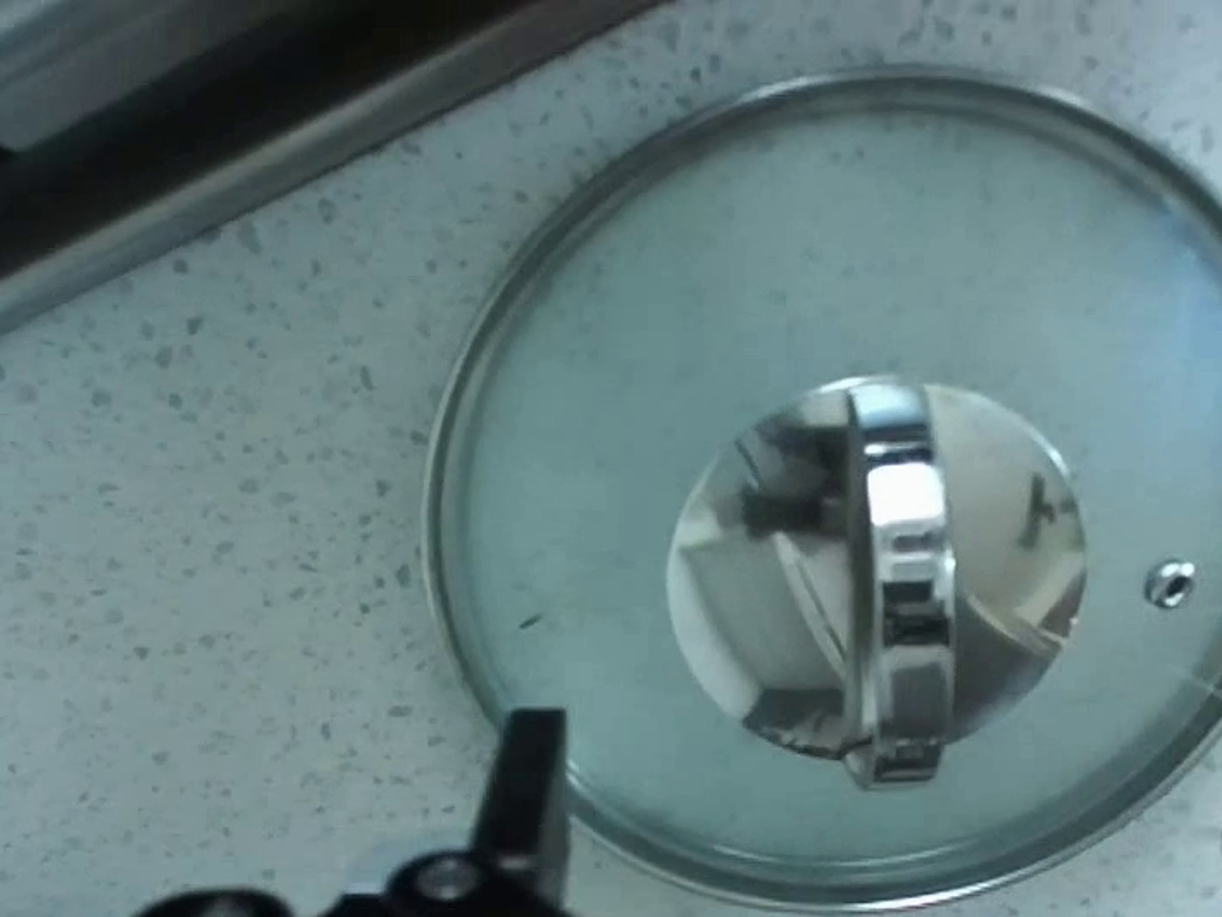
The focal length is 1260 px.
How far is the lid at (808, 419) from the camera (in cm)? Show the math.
Actual size ≈ 17.3 cm
Endpoints: (581, 192), (1169, 779)
Size in pixels = √((1169 − 581)² + (779 − 192)²) = 831 px
Distance = focal length × actual size ÷ size in pixels = 1260 × 17.3 ÷ 831 = 26.2 cm
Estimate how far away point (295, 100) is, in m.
0.188
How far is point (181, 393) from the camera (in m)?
0.239
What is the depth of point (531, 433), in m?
0.246
